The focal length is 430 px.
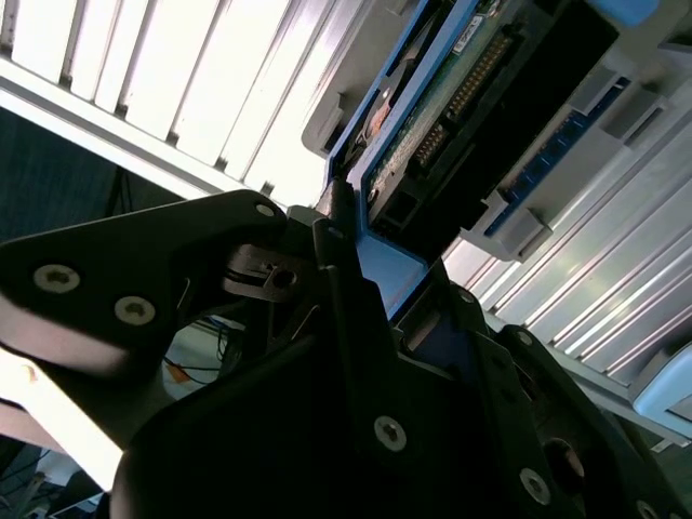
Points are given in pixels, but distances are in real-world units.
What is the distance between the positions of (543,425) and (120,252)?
10.4 centimetres

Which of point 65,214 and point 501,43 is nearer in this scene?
point 501,43

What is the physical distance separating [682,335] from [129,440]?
51.2 centimetres

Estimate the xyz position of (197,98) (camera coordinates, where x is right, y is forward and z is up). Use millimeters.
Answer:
(-107, 308, 114)

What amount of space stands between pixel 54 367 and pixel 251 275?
0.159ft

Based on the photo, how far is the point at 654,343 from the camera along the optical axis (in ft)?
1.39

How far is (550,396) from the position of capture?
108 mm

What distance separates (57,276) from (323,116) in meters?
0.26

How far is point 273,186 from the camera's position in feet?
1.13

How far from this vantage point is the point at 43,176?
48.20 inches

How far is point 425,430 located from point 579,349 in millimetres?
420

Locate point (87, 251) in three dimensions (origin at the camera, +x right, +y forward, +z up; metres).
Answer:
(-0.047, 0.077, 0.001)

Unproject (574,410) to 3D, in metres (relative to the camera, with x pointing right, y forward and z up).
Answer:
(0.055, 0.102, -0.037)

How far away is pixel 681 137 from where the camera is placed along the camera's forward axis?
314 mm

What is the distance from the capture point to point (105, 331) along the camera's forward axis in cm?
6.6

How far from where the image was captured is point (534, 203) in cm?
33.7

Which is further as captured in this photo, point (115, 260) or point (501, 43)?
point (501, 43)

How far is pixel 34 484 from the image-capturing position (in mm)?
1852

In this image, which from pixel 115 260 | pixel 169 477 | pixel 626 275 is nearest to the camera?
pixel 169 477

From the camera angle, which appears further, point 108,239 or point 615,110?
point 615,110

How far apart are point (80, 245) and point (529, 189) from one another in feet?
0.97

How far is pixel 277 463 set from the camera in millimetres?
62

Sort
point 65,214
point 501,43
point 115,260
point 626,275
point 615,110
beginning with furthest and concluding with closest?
point 65,214, point 626,275, point 615,110, point 501,43, point 115,260
